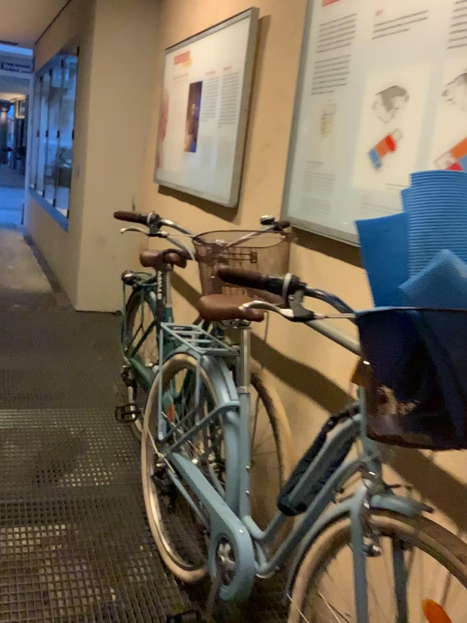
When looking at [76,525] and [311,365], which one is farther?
[76,525]

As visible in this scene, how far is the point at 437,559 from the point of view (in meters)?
1.29

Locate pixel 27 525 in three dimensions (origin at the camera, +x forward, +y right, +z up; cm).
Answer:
(265, -74, -77)

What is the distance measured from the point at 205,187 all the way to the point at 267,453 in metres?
1.85

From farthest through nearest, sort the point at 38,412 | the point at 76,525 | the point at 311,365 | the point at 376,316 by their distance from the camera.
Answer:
the point at 38,412, the point at 76,525, the point at 311,365, the point at 376,316

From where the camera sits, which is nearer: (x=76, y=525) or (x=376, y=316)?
(x=376, y=316)

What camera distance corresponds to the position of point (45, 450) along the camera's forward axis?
321 centimetres

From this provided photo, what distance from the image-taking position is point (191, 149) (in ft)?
13.8

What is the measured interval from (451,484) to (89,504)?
1.56 meters

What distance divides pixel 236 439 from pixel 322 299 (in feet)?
1.90

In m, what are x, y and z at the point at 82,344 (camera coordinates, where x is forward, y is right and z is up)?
(4.96, -1.02, -0.22)

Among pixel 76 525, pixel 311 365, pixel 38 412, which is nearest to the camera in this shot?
pixel 311 365

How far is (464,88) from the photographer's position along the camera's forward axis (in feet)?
5.60

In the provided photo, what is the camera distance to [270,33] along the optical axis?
3.14 m

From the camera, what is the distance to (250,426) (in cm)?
236

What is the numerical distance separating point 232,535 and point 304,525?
1.05 ft

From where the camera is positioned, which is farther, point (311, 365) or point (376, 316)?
point (311, 365)

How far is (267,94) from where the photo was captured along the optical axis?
10.2 ft

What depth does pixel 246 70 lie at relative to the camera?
337 cm

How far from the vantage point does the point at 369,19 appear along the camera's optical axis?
2.18 metres

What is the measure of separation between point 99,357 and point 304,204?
2.39 m

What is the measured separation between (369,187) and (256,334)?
2.56 feet

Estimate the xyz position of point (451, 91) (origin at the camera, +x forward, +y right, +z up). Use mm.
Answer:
(1760, 538, 543)
